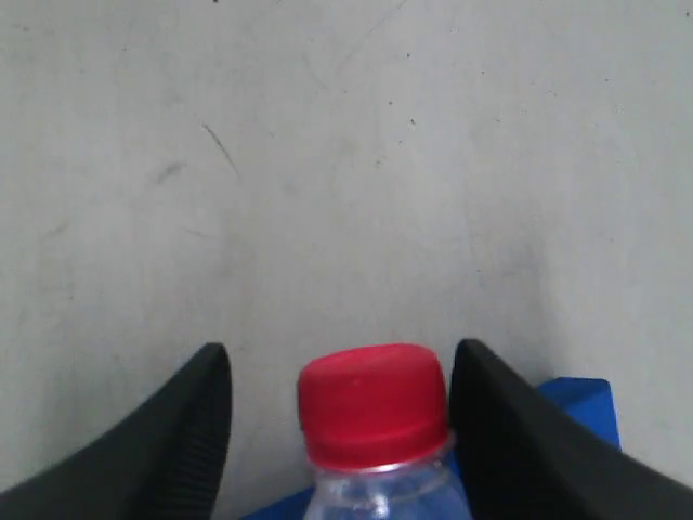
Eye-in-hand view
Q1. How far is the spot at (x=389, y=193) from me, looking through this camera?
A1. The depth is 19.8cm.

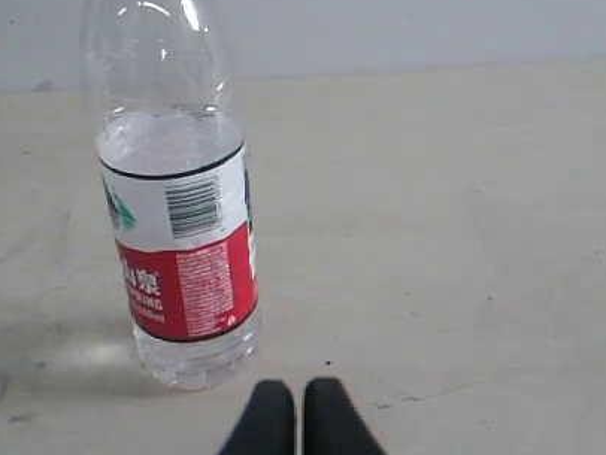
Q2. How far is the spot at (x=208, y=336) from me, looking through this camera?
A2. The depth is 33.6cm.

